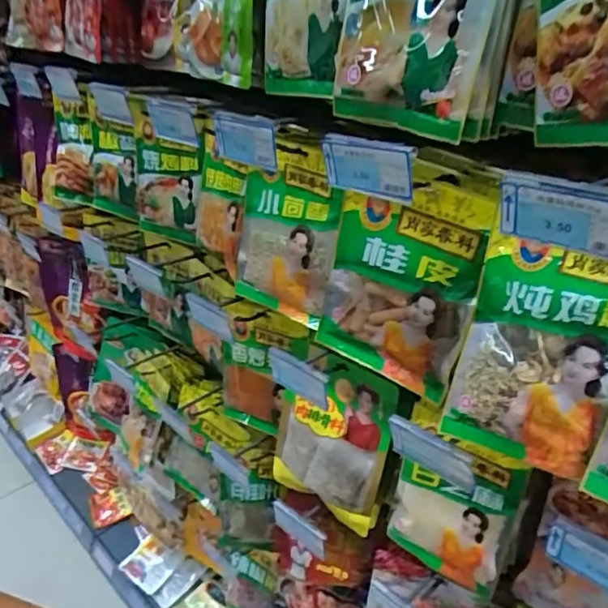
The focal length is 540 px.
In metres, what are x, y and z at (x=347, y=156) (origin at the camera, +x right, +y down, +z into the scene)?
(0.034, -0.115, 0.421)

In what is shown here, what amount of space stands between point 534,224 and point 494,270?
0.074 meters

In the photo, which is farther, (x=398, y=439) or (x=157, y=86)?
(x=157, y=86)

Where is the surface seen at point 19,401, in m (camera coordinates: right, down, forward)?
(-0.955, 0.327, 1.807)

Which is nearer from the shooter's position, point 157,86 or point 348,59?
point 348,59

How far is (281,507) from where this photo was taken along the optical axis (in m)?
0.681

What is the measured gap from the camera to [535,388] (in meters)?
0.386

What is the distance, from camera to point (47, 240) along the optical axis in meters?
1.142

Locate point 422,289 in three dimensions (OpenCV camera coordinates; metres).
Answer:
(0.109, -0.013, 0.493)

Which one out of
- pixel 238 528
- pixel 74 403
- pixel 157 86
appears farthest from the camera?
pixel 74 403

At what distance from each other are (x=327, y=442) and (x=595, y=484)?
1.093 ft

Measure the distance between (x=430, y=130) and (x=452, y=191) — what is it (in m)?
0.065

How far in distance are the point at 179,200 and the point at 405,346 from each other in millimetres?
419

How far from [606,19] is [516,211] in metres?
0.125

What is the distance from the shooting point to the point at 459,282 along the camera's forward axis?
0.472 metres

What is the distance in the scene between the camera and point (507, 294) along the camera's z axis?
404 mm

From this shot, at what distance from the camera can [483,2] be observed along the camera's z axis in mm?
362

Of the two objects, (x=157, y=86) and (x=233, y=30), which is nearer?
(x=233, y=30)

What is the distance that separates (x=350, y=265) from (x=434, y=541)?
302 mm

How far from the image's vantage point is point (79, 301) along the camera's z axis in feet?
3.842

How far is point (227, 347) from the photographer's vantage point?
31.00 inches

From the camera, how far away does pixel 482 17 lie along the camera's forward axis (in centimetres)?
35.7

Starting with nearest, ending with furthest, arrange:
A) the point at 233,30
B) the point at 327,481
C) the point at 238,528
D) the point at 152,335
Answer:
the point at 233,30 → the point at 327,481 → the point at 238,528 → the point at 152,335
